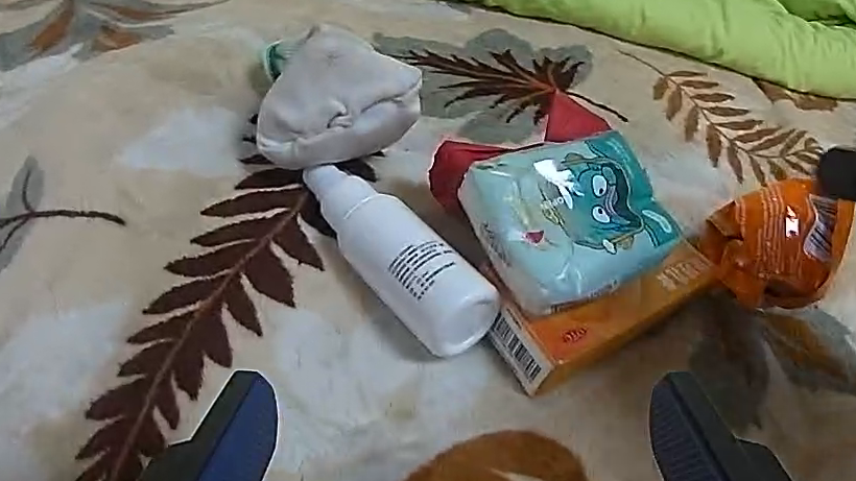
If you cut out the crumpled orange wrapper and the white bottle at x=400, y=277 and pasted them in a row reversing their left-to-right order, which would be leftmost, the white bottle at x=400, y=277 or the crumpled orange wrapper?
The crumpled orange wrapper
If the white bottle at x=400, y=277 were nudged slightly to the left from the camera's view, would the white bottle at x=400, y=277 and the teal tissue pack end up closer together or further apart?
Further apart
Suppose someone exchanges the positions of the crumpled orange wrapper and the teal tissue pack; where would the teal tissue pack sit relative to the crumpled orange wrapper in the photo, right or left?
Right
